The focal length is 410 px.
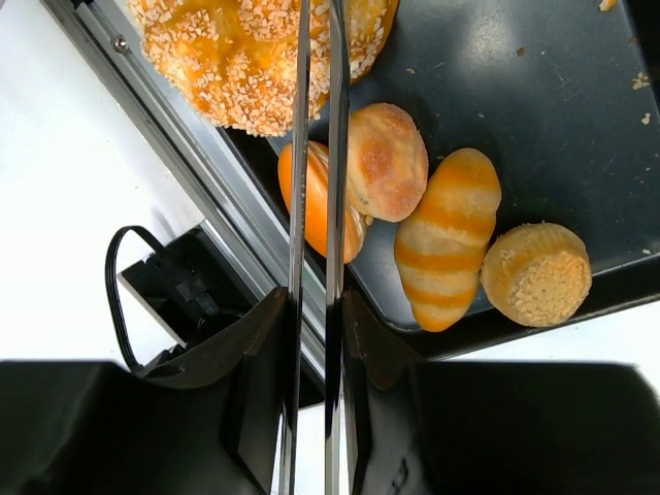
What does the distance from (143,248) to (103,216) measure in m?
0.042

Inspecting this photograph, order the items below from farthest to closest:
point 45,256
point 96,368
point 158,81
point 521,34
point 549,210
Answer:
1. point 45,256
2. point 158,81
3. point 549,210
4. point 521,34
5. point 96,368

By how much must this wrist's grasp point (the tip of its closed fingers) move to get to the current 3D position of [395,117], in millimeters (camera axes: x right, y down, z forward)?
(42, -91, 75)

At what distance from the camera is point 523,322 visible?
0.254 metres

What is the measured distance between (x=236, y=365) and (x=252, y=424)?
0.024m

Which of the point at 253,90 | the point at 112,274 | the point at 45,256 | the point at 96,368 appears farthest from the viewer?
the point at 45,256

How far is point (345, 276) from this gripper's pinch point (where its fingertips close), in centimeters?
16.6

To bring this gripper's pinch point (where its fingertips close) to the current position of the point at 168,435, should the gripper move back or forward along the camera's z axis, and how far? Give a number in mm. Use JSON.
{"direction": "back", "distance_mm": 98}

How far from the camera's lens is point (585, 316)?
258 mm

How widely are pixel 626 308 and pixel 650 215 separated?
0.059 m

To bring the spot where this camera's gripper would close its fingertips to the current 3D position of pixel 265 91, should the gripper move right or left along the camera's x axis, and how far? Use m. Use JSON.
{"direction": "left", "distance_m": 0.024}

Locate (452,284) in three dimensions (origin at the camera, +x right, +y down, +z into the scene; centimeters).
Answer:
(7.8, 2.1, 25.8)

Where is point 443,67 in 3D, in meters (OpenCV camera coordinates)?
(0.066, -0.106, 0.232)

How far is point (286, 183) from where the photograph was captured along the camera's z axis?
0.254 m

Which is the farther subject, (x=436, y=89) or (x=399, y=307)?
(x=399, y=307)

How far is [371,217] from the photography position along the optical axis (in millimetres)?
243

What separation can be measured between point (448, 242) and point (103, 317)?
13.90 inches

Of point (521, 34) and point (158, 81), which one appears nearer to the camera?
point (521, 34)

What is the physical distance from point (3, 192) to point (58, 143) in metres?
0.094

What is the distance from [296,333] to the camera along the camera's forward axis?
13.8 centimetres

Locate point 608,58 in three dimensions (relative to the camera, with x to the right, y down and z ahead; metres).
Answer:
(0.146, -0.101, 0.210)

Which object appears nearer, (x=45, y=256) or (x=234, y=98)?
(x=234, y=98)

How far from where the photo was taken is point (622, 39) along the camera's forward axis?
20.5 cm

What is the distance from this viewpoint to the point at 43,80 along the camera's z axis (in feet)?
0.967

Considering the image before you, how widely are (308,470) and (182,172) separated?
13.77 inches

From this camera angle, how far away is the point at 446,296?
0.264 metres

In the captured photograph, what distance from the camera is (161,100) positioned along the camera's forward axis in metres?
0.306
